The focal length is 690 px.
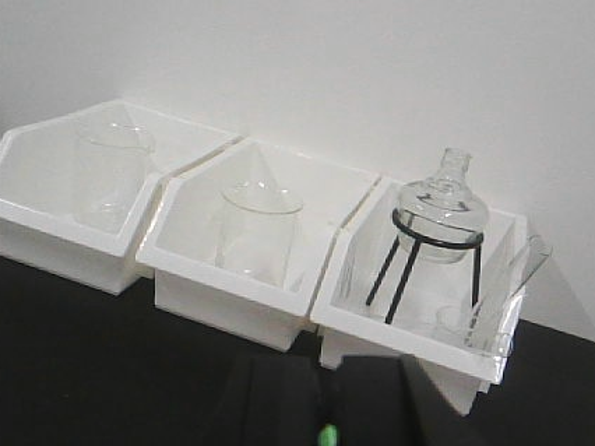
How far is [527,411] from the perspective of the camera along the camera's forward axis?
579 mm

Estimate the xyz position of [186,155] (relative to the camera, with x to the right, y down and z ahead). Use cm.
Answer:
(-12.2, -7.4, 76.5)

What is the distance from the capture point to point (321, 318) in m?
0.541

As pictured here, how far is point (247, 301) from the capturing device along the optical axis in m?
0.572

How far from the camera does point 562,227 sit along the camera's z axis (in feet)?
2.271

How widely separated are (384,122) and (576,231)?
0.223 metres

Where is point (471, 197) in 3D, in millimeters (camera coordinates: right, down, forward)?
(145, -21, 570)

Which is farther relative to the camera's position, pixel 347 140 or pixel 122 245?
pixel 347 140

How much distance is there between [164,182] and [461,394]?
1.010ft

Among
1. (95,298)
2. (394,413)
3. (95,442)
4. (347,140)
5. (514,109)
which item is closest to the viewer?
(394,413)

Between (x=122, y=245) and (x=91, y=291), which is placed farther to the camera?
(x=91, y=291)

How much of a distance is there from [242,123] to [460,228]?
0.309 m

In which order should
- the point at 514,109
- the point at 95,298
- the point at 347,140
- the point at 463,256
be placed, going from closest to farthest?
the point at 463,256 < the point at 95,298 < the point at 514,109 < the point at 347,140

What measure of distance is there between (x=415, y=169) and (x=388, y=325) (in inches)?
9.31

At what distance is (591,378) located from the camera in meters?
0.648

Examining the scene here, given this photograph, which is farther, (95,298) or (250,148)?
(250,148)

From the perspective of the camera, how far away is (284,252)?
644mm

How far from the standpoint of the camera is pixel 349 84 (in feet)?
2.334

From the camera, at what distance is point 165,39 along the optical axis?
759 millimetres

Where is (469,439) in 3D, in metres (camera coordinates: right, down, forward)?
(0.023, 0.029, 0.091)

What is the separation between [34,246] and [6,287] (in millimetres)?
44

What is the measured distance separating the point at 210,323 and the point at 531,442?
28.2 centimetres

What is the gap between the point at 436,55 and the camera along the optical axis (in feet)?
2.215
